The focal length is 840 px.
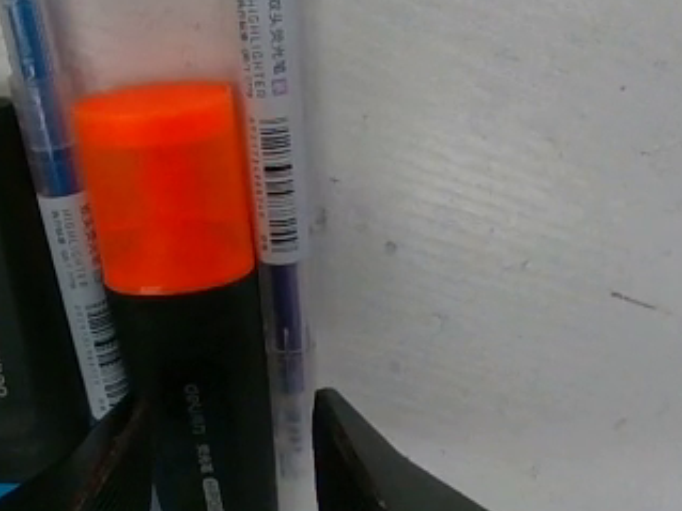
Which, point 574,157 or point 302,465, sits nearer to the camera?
point 574,157

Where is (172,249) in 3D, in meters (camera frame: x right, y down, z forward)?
(-0.028, -0.001, 0.138)

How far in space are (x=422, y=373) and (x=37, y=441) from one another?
0.08m

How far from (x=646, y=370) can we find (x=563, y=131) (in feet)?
0.18

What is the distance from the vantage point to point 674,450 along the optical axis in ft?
0.61

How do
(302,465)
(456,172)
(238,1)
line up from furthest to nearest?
(302,465) > (456,172) > (238,1)

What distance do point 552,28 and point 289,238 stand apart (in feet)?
0.18

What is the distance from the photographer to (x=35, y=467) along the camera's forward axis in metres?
0.16

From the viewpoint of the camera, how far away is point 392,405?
0.17 m

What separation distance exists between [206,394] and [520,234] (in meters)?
0.07

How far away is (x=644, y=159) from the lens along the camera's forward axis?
154 millimetres

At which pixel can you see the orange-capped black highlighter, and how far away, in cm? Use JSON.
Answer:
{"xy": [184, 293], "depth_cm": 14.2}

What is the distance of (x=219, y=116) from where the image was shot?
0.437 ft

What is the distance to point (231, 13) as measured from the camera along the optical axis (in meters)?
0.14

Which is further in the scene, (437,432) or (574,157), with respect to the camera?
(437,432)

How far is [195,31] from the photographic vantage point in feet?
0.45

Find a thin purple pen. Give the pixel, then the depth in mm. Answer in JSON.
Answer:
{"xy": [257, 78], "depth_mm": 133}

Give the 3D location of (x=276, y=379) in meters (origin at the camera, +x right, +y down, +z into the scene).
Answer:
(-0.013, 0.024, 0.165)

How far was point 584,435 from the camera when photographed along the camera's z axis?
0.18m
